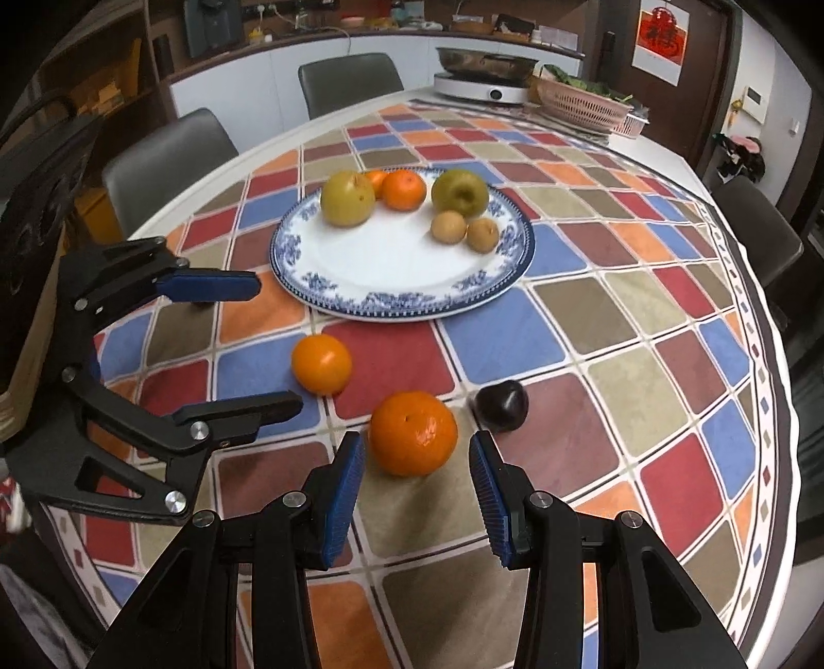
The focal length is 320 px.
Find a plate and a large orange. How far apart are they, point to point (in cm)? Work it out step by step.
Plate: pixel (402, 268), depth ≈ 22.6 cm
Large orange: pixel (413, 433), depth ≈ 12.9 cm
Gap in the image plane ≈ 9.6 cm
Depth gap = 22.6 - 12.9 = 9.7 cm
Straight-line distance = √(gap in the image plane² + depth gap²) = √(9.6² + 9.7²) = 13.6 cm
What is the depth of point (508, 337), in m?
0.20
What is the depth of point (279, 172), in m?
0.35
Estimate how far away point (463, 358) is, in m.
0.19
